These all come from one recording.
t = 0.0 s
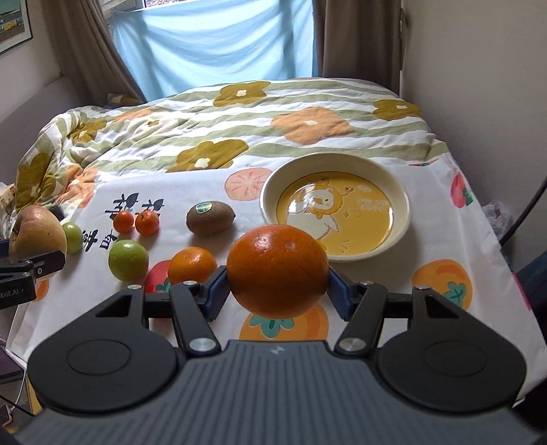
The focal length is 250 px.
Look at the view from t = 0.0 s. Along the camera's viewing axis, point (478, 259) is 0.24 m out.
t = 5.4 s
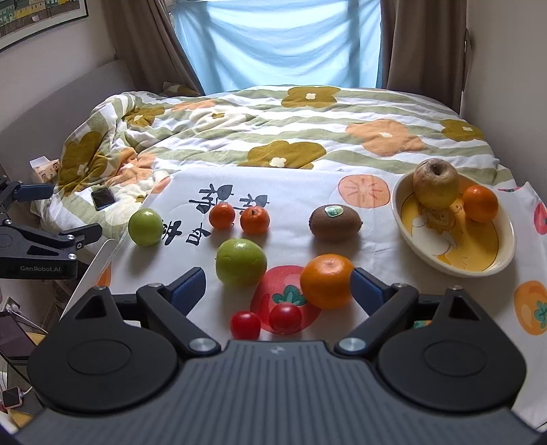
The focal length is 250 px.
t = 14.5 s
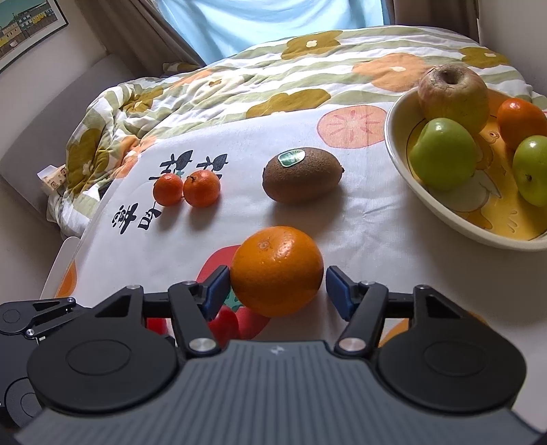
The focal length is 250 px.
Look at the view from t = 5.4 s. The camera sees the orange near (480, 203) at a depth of 0.27 m.
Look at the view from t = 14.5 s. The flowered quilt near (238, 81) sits 0.91 m from the camera.
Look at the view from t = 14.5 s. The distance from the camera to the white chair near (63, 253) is 0.25 m.
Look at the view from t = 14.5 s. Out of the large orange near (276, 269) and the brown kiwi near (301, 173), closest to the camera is the large orange.
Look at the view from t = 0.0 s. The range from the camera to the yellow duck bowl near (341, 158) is 0.39 m.
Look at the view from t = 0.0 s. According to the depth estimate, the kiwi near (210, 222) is 0.32 m from the camera.
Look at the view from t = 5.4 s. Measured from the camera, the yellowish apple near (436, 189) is 0.28 m away.
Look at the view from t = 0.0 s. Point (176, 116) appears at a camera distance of 1.07 m.
